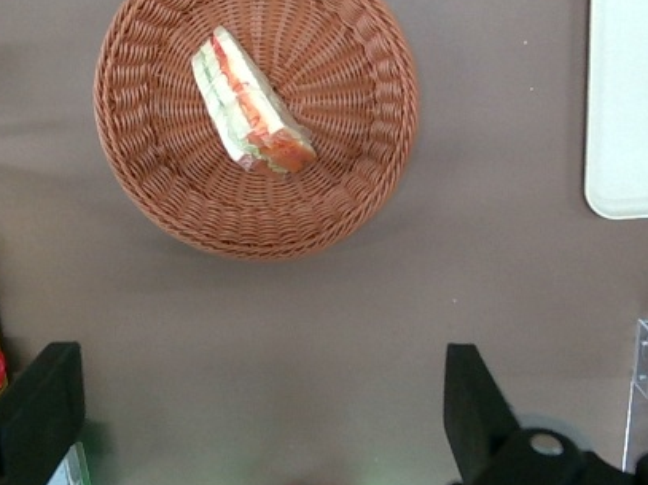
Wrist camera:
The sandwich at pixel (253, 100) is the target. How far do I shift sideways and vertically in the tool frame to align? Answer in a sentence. The alignment correction needed for the sandwich at pixel (253, 100) in the gripper frame is 3.5 cm to the left and 4.0 cm up.
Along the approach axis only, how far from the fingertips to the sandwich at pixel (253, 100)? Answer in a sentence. The gripper's remaining advance to be level with the sandwich at pixel (253, 100) is 34.9 cm.
